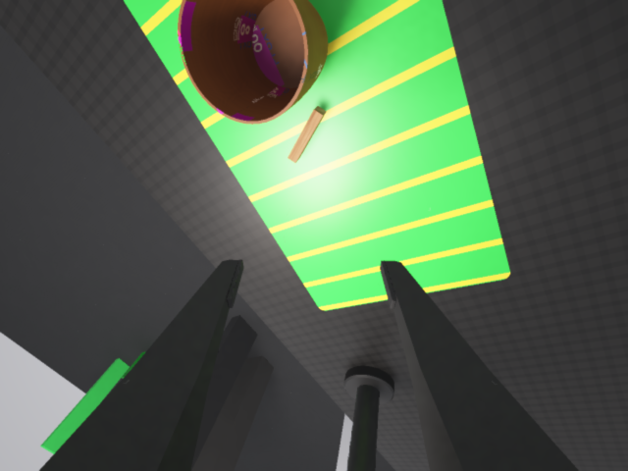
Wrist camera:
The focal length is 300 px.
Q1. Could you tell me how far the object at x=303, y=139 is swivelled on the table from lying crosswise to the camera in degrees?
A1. 60

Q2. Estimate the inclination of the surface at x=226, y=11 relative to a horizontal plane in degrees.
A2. 85

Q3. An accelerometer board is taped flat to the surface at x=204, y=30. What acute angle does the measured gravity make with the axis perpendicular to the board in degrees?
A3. 87

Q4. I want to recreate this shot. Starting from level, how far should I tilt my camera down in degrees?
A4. 53

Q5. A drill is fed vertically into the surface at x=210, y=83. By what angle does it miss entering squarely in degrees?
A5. 88

